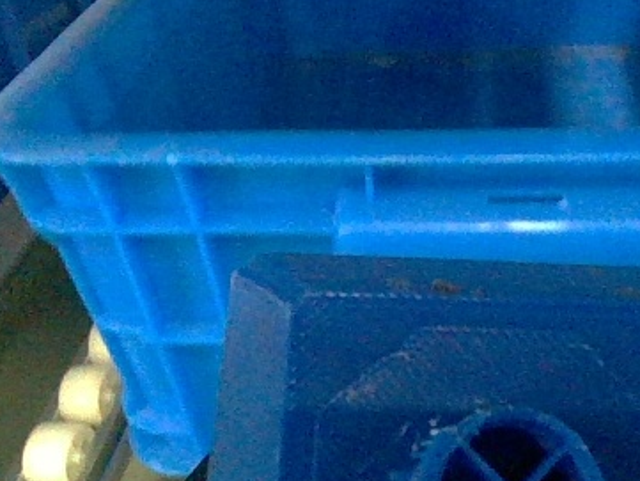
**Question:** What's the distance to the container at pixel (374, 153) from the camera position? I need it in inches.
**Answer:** 7.1 inches.

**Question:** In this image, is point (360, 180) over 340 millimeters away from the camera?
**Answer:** No.

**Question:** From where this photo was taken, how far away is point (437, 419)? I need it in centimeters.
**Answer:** 5.9 centimeters or so.

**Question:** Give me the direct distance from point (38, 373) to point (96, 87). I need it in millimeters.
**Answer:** Roughly 182 millimeters.

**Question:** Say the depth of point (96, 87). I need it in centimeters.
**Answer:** Maybe 26.7 centimeters.

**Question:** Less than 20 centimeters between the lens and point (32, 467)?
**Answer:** No.

